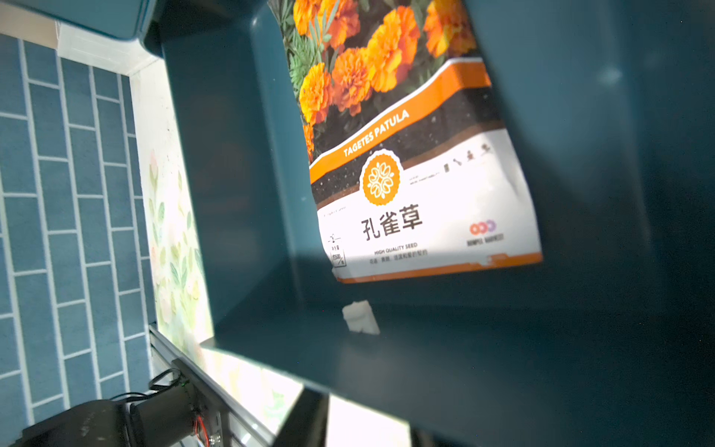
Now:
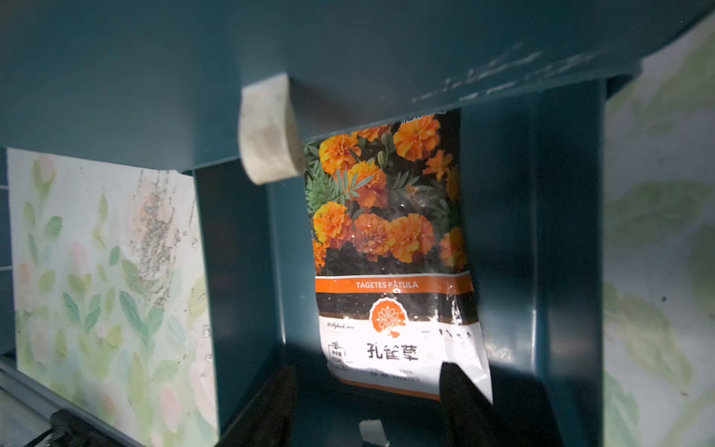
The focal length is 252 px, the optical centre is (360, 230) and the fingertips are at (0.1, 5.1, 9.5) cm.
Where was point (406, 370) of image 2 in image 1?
[410, 242]
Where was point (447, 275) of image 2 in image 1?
[442, 68]
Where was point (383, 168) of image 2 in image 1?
out of view
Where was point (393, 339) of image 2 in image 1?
[388, 205]
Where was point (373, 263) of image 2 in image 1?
[357, 115]
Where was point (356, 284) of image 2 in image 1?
[344, 152]
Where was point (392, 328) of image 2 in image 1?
[386, 190]
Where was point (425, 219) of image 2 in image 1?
[404, 8]
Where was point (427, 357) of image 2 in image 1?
[432, 215]
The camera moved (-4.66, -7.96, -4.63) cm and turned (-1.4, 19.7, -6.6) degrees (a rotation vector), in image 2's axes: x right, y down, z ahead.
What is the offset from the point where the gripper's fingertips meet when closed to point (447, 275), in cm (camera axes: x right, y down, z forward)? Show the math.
Same point in image 1: (442, 68)
Lens distortion: small
With the camera's turn undone = (442, 68) rotated by (1.4, -19.7, 6.6) degrees = (371, 75)
Disparity in y = 75 - 275 = -200 px
Pixels from centre = 75 - 230 = -155 px
Depth = (focal length · move down - pixels from centre · move ahead) / disparity = (252 · (-7.96) - (-155) · (-4.63)) / (-200) = (-2005.92 - 717.65) / (-200) = -2723.57 / (-200) = 13.6 cm
Right of the camera ≈ 4.8 cm
Down from the camera ≈ 2.2 cm
Offset = (right, down, depth) - fingertips = (4.8, 2.2, 13.6) - (0.1, 5.1, 9.5) = (4.7, -2.9, 4.1) cm
Between the fingers? no
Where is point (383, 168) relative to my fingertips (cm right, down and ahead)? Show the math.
Same point in image 1: out of view, so can't triangulate
Depth ≈ 15.2 cm
Right of the camera ≈ 1.4 cm
Down from the camera ≈ -3.5 cm
Offset = (right, down, depth) - fingertips = (1.4, -3.5, 15.2) - (0.1, 5.1, 9.5) = (1.3, -8.6, 5.7) cm
Between the fingers? no
